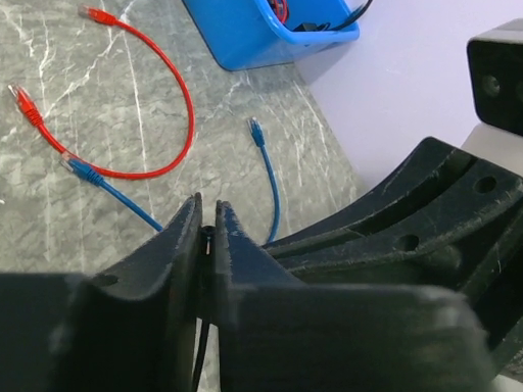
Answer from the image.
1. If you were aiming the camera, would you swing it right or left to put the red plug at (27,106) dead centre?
left
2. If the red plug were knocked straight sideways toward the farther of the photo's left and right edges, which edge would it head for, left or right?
right
